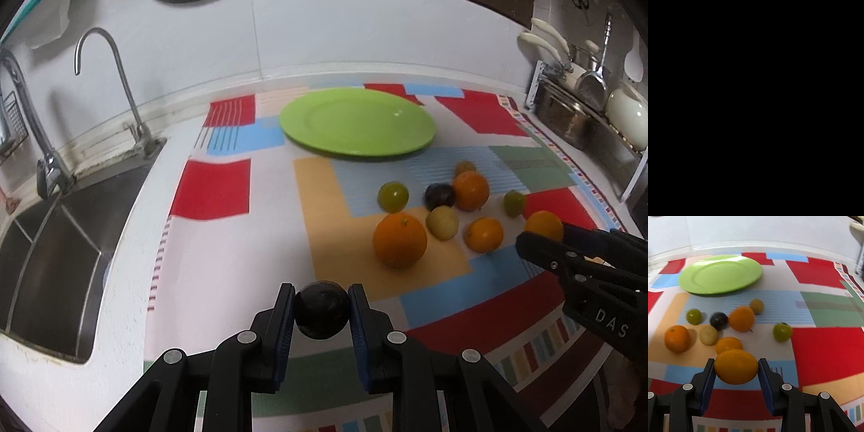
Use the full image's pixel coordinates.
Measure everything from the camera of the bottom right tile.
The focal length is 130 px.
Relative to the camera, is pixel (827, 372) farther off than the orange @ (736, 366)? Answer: yes
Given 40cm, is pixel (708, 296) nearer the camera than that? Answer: yes
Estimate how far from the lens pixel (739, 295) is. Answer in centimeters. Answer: 27.0cm
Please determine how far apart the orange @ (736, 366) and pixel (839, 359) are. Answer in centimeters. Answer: 17.4cm
